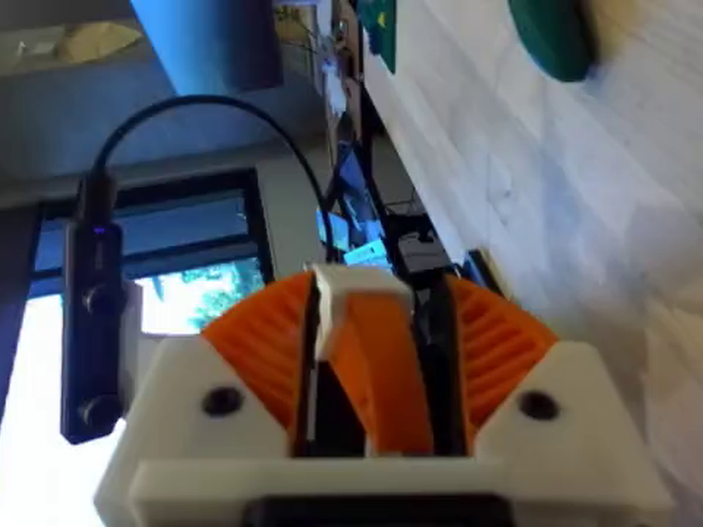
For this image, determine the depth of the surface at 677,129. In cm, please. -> Around 23.4 cm.
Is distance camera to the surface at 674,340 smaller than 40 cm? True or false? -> True.
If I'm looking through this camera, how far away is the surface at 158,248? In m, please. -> It's 3.279 m away.
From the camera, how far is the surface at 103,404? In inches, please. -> 12.2 in or so.
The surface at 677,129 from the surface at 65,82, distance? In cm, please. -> ~354.0 cm
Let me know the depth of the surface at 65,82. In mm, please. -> It's 3122 mm away.
